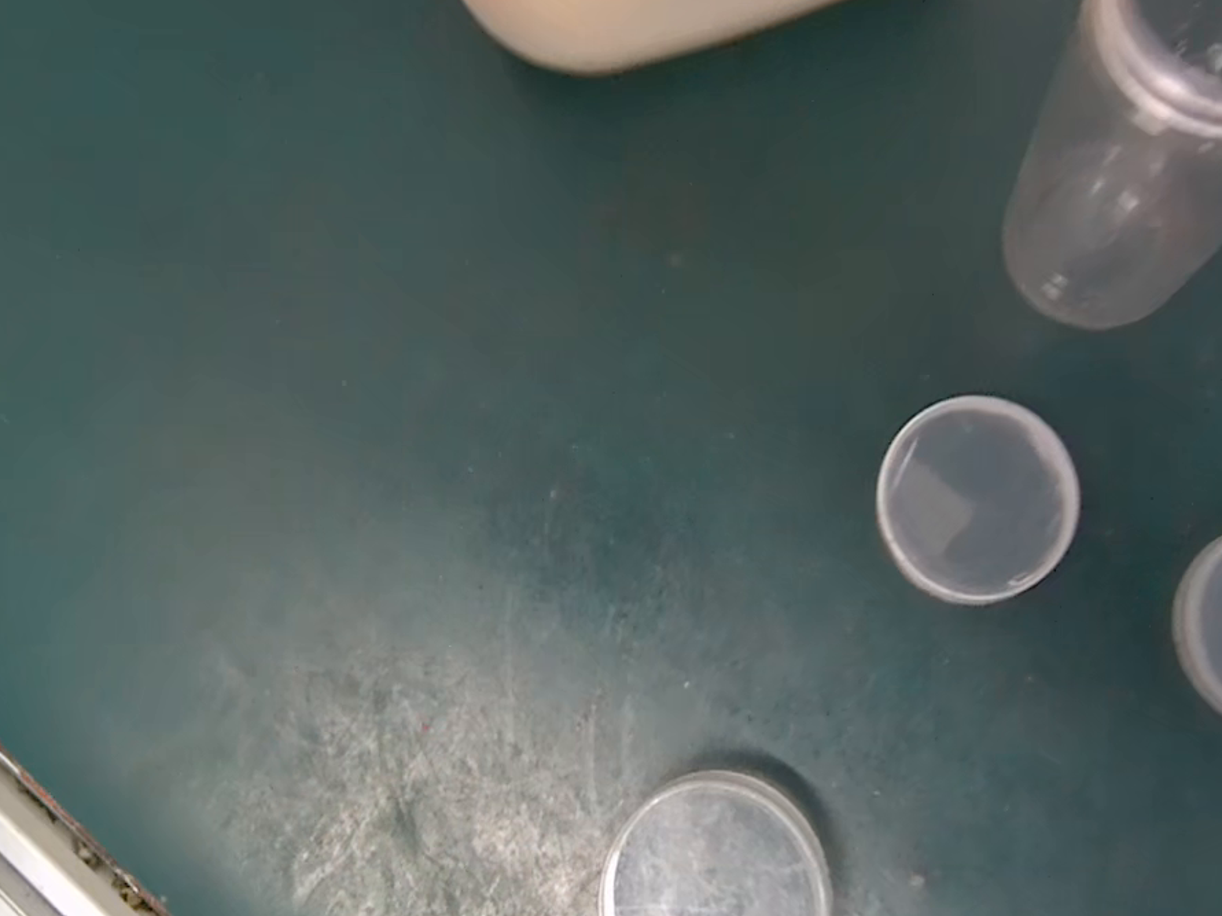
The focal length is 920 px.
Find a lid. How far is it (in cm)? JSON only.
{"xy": [718, 882], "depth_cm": 27.0}
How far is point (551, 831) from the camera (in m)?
0.28
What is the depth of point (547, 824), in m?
0.28
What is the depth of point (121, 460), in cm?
33.1
